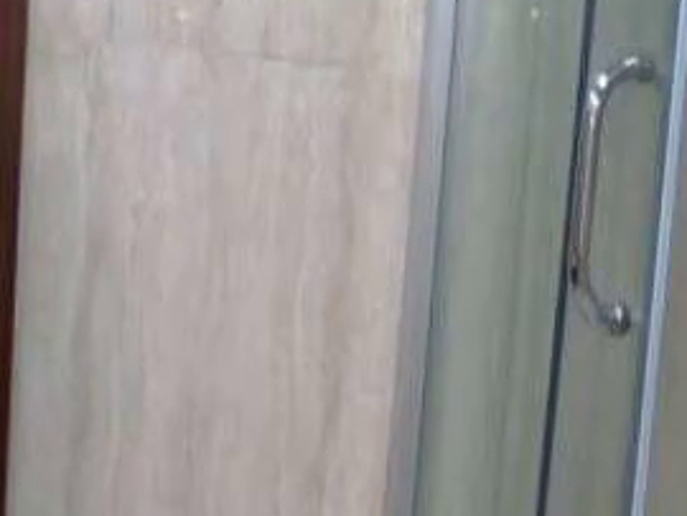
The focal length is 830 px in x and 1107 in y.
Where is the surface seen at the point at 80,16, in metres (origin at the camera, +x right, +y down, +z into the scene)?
(-0.334, -0.230, 1.014)

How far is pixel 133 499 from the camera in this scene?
1.066m

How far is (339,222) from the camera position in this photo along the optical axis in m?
1.094

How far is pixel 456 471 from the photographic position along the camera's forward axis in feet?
3.590

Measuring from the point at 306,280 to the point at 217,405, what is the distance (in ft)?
0.557

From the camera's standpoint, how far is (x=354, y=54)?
1085 mm

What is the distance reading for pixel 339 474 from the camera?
1.119m

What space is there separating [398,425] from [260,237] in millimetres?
257

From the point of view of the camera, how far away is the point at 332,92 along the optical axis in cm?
108.1

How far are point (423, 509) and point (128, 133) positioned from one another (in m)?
0.528

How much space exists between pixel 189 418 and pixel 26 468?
8.77 inches

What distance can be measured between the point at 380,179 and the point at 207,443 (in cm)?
34.4

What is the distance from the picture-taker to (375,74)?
109.1 centimetres

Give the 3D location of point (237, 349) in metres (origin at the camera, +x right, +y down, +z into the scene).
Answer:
(-0.141, 0.090, 1.079)

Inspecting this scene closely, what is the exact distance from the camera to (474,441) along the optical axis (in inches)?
42.89

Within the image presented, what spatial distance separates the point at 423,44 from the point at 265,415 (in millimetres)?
411

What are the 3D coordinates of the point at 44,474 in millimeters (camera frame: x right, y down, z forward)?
(-396, 215, 1040)

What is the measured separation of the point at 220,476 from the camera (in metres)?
1.087
